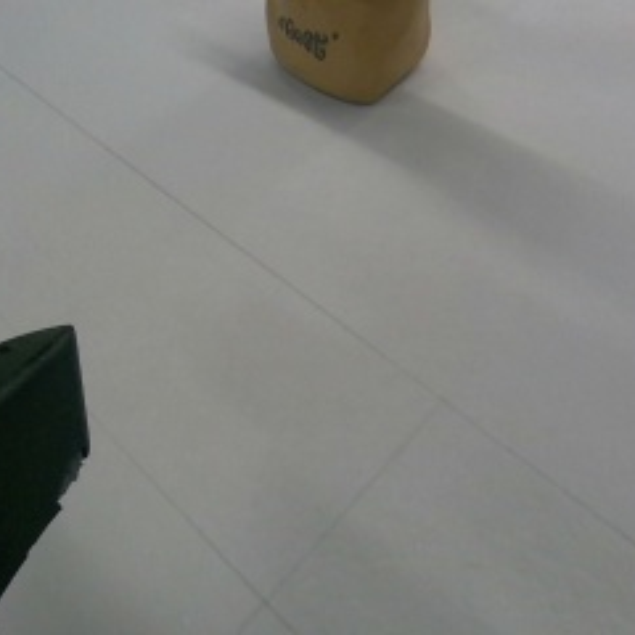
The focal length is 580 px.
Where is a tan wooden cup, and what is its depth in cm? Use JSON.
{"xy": [347, 43], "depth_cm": 26.5}
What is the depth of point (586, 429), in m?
0.204
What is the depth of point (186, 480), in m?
0.204
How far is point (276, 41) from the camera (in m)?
0.295
